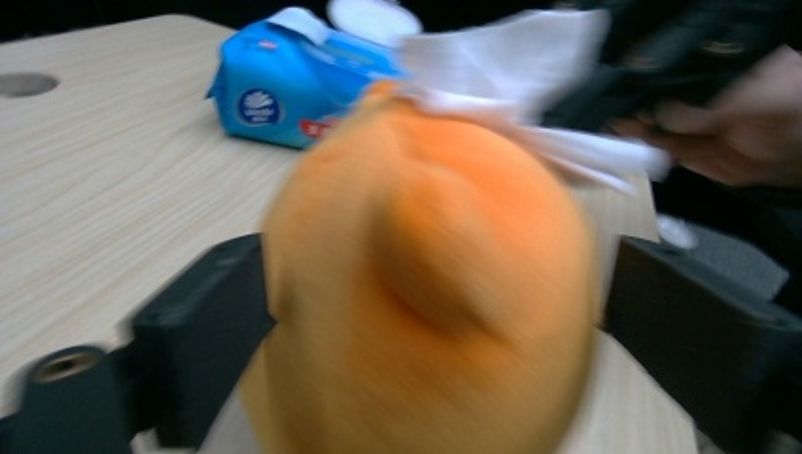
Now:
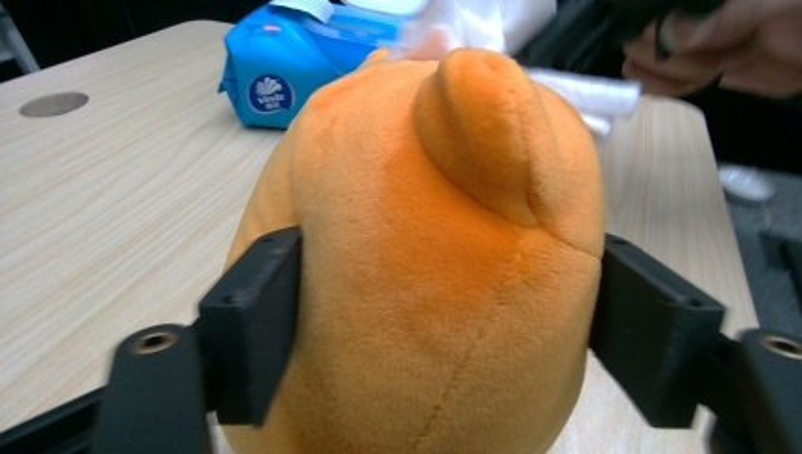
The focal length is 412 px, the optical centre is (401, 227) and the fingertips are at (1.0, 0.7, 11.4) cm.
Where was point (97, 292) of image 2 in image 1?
[66, 292]
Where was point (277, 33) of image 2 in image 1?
[272, 50]
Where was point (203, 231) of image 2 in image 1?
[182, 238]
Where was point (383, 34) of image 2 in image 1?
[375, 65]
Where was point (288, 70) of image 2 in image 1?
[280, 88]
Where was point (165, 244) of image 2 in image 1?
[141, 249]
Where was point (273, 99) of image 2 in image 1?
[261, 113]
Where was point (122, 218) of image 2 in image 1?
[94, 216]
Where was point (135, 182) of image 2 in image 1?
[109, 180]
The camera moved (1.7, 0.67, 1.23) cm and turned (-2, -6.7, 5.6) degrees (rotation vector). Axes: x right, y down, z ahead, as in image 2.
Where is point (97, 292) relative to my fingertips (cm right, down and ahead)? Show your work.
Same point in image 1: (66, 292)
Lens distortion: small
Without the rotation = (66, 292) rotated by (2, 6.7, -5.6) degrees = (147, 300)
Parallax in x = 147 - 97 = 50 px
Pixels from centre = 147 - 401 = -254 px
Depth = (focal length · move right - pixels from centre · move ahead) / parallax = (412 · 1.7 - (-254) · 1.23) / 50 = (700.4 - (-312.42)) / 50 = 1012.82 / 50 = 20.3 cm
Right of the camera ≈ -15.2 cm
Down from the camera ≈ 3.2 cm
From the fingertips = (right, down, depth) - fingertips = (-15.2, 3.2, 20.3) - (1.0, 0.7, 11.4) = (-16.2, 2.5, 8.9) cm
Would the fingertips close on that exact spot? no
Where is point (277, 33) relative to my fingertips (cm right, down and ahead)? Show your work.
Same point in image 1: (272, 50)
Lens distortion: small
Without the rotation = (272, 50) rotated by (2, 6.7, -5.6) degrees = (305, 50)
Parallax in x = 305 - 277 = 28 px
Pixels from centre = 305 - 401 = -96 px
Depth = (focal length · move right - pixels from centre · move ahead) / parallax = (412 · 1.7 - (-96) · 1.23) / 28 = (700.4 - (-118.08)) / 28 = 818.48 / 28 = 29.2 cm
Right of the camera ≈ -8.9 cm
Down from the camera ≈ -13.9 cm
From the fingertips = (right, down, depth) - fingertips = (-8.9, -13.9, 29.2) - (1.0, 0.7, 11.4) = (-9.9, -14.6, 17.8) cm
Would the fingertips close on that exact spot? no
